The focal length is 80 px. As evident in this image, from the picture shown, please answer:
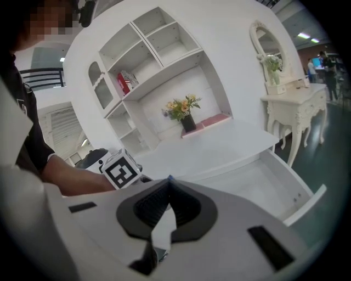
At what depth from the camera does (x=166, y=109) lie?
0.72 meters

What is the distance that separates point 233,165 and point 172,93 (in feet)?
2.42

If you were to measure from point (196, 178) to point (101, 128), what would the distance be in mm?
1408

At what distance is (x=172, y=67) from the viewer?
0.47m

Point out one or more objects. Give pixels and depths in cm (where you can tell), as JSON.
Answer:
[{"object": "ornate white table", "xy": [290, 99]}, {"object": "drawer", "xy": [269, 179]}, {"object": "pink tray", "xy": [211, 121], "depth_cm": 62.8}]

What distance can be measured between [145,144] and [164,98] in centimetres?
58.1

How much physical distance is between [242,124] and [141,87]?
2.408 ft

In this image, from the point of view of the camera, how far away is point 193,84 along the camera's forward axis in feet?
2.14

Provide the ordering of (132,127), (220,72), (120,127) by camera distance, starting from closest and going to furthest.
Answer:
1. (220,72)
2. (120,127)
3. (132,127)

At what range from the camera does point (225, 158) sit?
278mm

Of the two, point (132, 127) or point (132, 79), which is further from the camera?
point (132, 127)

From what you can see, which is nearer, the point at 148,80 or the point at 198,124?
the point at 148,80

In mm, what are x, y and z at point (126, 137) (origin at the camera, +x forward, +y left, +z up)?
(833, 489, 23)

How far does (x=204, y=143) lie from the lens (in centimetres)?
44.7

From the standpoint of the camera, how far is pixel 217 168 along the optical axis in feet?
0.86

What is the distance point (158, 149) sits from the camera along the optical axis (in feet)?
2.32

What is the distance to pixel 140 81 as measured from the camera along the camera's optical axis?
700mm

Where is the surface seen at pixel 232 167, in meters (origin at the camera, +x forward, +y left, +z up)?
(0.317, -0.271, -0.124)
